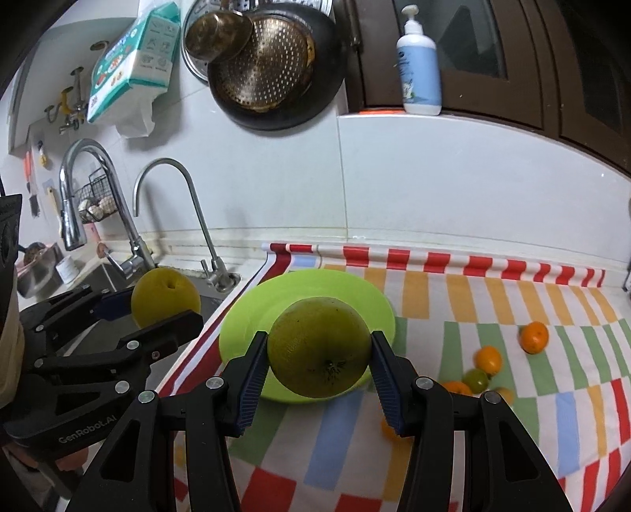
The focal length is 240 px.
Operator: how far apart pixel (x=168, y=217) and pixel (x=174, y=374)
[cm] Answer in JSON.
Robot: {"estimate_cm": 42.5}
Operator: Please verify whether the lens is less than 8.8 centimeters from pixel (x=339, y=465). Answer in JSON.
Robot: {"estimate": false}
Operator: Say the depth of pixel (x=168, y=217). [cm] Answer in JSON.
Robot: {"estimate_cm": 52.3}
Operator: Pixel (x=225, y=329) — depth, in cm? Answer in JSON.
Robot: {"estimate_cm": 29.8}
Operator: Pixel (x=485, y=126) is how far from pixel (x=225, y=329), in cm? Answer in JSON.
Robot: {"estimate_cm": 46.0}
